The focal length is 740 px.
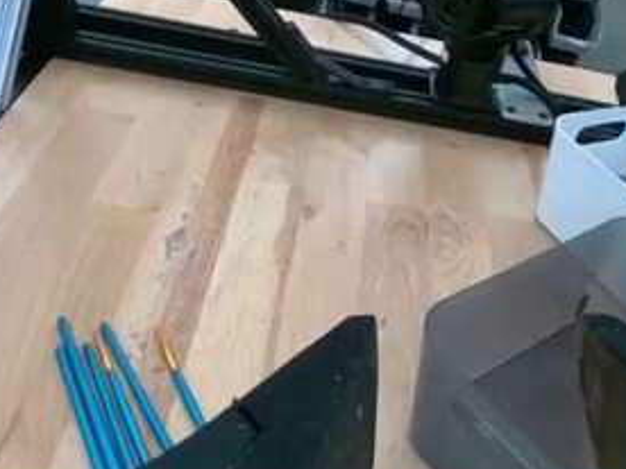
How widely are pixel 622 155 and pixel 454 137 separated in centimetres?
14.8

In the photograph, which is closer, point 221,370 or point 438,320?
point 438,320

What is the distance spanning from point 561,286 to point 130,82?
0.403m

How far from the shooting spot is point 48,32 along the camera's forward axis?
637mm

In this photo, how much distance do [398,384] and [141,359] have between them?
144 millimetres

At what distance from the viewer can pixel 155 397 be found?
40.0cm

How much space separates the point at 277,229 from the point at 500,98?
275 millimetres

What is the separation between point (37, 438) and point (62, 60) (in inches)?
15.16

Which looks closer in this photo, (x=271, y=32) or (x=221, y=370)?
(x=221, y=370)

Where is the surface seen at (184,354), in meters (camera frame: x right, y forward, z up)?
(-0.070, 0.425, -0.067)

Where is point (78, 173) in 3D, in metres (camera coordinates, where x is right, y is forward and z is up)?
(-0.163, 0.539, 0.044)

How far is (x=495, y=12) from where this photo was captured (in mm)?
572

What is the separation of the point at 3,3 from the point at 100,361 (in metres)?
0.317

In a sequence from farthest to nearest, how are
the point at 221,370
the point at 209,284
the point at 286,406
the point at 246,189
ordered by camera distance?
the point at 246,189 > the point at 209,284 > the point at 221,370 > the point at 286,406

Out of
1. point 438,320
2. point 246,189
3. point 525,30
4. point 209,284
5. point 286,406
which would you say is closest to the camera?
point 286,406

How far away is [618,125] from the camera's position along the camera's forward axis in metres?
0.577

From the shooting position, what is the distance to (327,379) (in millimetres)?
82

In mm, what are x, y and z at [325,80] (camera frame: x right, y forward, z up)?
(13, 651, 137)

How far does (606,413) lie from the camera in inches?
3.54

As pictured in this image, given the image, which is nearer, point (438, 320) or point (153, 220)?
point (438, 320)

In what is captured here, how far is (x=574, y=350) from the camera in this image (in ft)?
1.500

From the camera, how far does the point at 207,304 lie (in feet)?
1.498

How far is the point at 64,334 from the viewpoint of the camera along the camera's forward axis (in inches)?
16.68
